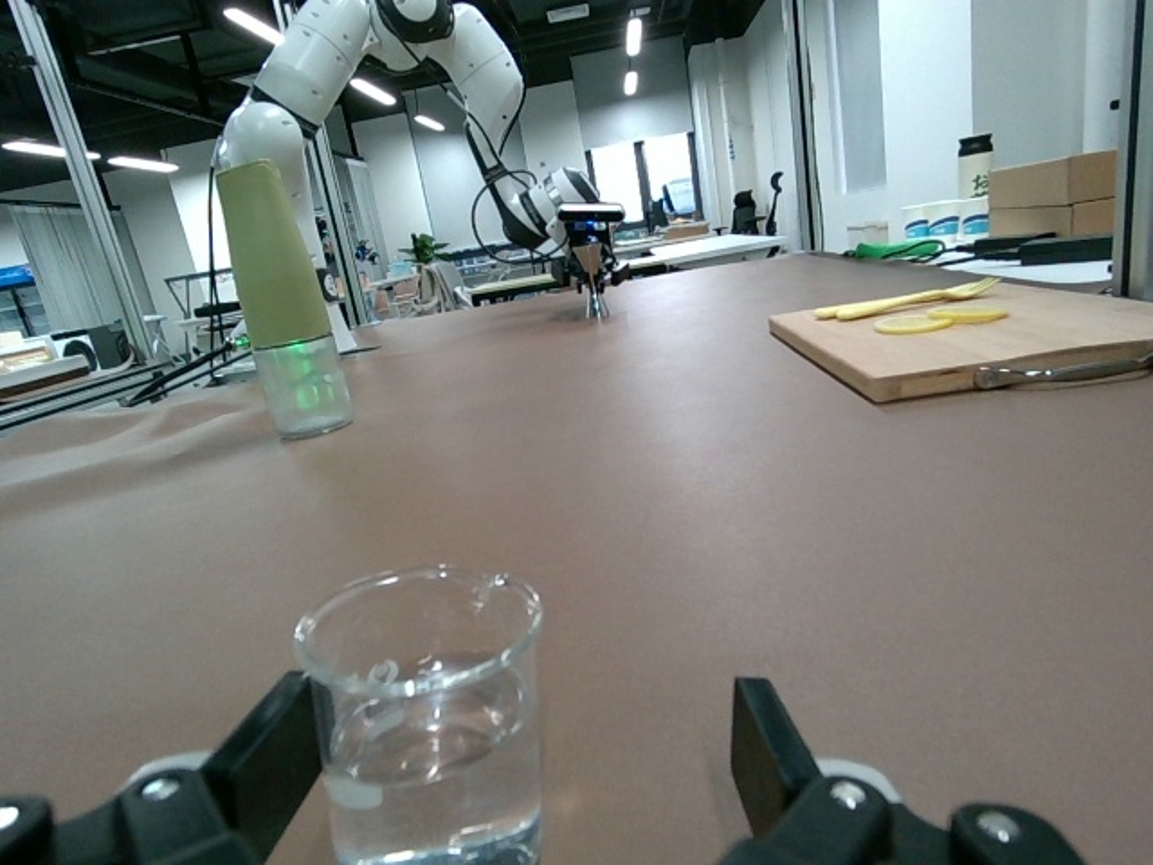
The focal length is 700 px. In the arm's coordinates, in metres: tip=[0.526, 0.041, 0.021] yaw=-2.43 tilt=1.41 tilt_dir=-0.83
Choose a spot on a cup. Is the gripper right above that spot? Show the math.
Cup: at (415, 656)
Where the gripper would land: (535, 689)
Offset right in the picture ≈ -0.031 m
Offset up in the picture ≈ 0.012 m
Picture right, in the arm's axes = (cos(yaw), sin(yaw)) = (cos(-2.43), sin(-2.43)) = (-0.757, -0.653)
Picture up, in the arm's axes = (-sin(yaw), cos(yaw)) = (0.653, -0.757)
Move = offset right × picture right + offset up × picture up = -0.031 × (-0.757, -0.653) + 0.012 × (0.653, -0.757) = (0.031, 0.011) m
Target = tip + move = (0.526, 0.041) + (0.031, 0.011) = (0.557, 0.052) m
Length of the move = √(0.031² + 0.011²) = 0.033 m
Lined up (within 0.02 m)? 0.033 ≥ 0.02, so no
